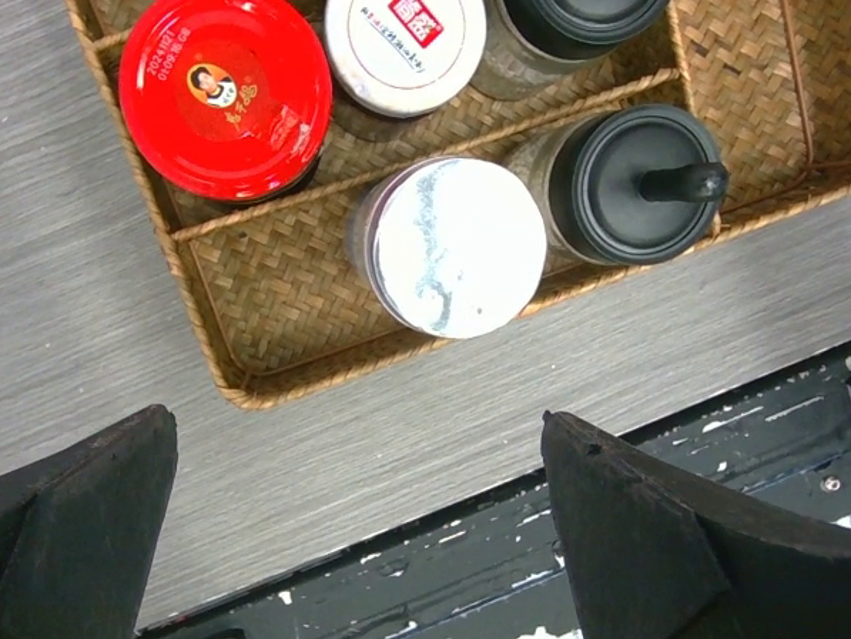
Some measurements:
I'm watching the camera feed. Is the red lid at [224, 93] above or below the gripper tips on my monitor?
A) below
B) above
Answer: B) above
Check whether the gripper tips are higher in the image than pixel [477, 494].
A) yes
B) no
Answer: A) yes
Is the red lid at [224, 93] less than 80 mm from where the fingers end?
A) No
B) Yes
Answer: A) No
